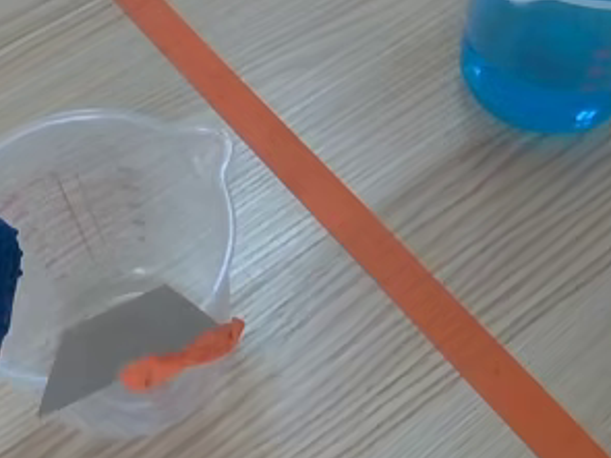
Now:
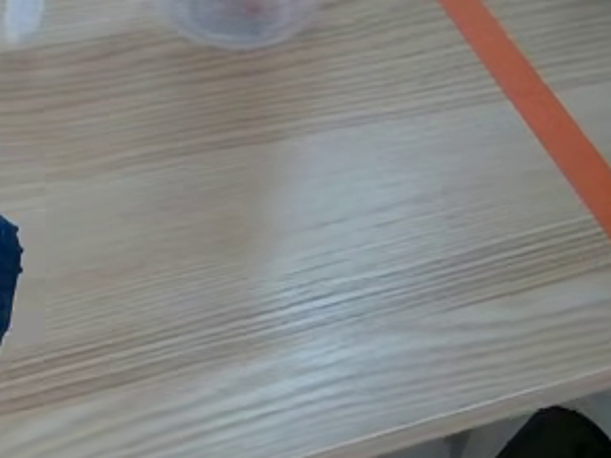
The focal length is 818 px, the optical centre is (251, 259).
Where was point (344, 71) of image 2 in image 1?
[281, 404]
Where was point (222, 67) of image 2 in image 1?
[149, 449]
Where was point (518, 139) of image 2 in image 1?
[490, 435]
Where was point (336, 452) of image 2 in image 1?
out of view
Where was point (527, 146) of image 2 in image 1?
[501, 442]
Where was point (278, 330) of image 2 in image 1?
out of view
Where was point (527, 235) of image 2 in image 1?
out of view
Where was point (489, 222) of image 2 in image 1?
out of view
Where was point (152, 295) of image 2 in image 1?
out of view
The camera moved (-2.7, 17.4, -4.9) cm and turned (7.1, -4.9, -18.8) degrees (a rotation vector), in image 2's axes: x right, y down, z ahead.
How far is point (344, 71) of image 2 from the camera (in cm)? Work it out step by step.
Match in image 1: (281, 404)
Lens distortion: small
Corrected for the turn = (281, 404) rotated by (-7.1, 4.9, 18.8) degrees = (285, 524)
Disparity in y = 524 - 71 = 453 px
Pixels from centre = 524 - 259 = 265 px
Depth = (focal length · move down - pixels from centre · move ahead) / disparity = (818 · 17.4 - 265 · (-4.9)) / 453 = (14233.2 - (-1298.5)) / 453 = 15531.7 / 453 = 34.3 cm
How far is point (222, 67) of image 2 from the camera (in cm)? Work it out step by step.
Match in image 1: (149, 449)
Lens distortion: small
Corrected for the turn = (149, 449) rotated by (-7.1, 4.9, 18.8) degrees = (142, 522)
Disparity in y = 522 - 67 = 455 px
Pixels from centre = 522 - 259 = 263 px
Depth = (focal length · move down - pixels from centre · move ahead) / disparity = (818 · 17.4 - 263 · (-4.9)) / 455 = (14233.2 - (-1288.7)) / 455 = 15521.9 / 455 = 34.1 cm
